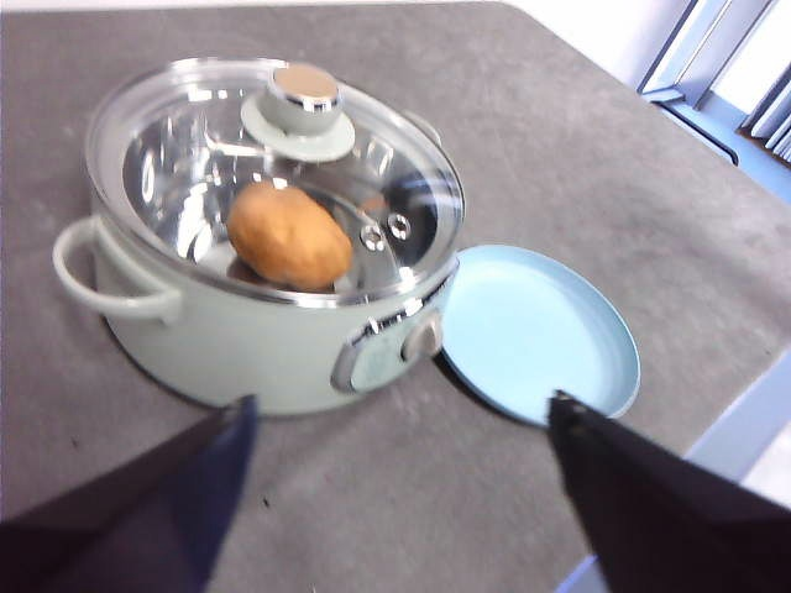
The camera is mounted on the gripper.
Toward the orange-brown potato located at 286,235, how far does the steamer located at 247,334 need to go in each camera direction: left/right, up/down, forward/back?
right: 0.3 inches, then up: 2.5 inches, then forward: 2.5 inches
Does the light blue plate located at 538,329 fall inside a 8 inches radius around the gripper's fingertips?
no
